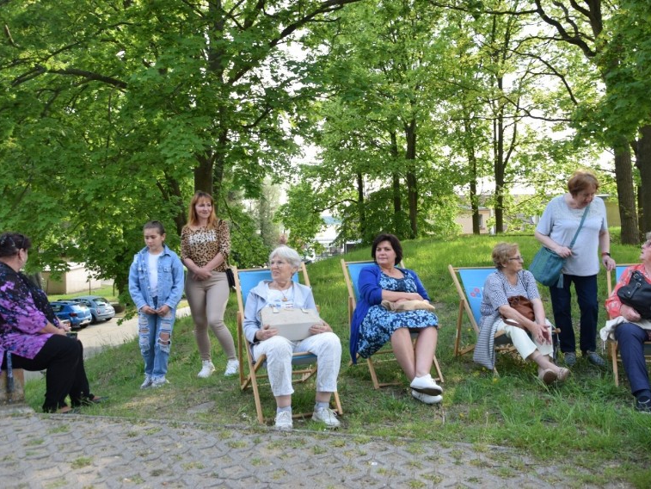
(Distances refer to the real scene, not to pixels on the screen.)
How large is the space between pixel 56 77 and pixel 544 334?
910 centimetres

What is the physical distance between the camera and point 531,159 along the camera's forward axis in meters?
19.6

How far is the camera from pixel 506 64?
17056 millimetres

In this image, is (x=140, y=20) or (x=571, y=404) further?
(x=140, y=20)

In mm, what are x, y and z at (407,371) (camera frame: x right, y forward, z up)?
(628, 4531, -974)

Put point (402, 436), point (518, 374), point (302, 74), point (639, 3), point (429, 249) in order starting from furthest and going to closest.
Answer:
point (429, 249), point (302, 74), point (639, 3), point (518, 374), point (402, 436)

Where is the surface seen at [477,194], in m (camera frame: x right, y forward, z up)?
(6.31, 24.38, 2.08)

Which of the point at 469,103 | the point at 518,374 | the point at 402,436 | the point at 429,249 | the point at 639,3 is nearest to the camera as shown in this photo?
the point at 402,436

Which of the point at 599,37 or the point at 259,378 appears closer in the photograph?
the point at 259,378

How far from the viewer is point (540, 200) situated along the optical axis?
84.2 feet

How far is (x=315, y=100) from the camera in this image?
10232 mm

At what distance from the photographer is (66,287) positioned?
39.9m

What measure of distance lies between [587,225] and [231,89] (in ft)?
20.7

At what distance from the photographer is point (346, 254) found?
15258mm

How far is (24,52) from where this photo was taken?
10.1 meters

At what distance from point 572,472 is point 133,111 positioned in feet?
26.2

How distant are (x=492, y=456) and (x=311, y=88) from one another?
7.74 metres

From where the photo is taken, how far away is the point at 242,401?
479cm

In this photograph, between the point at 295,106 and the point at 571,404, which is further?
the point at 295,106

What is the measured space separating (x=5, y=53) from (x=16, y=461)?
8.36 m

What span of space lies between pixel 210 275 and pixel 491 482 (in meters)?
3.45

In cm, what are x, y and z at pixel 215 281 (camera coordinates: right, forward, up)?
(-106, 573, -36)

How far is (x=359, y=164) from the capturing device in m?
20.8
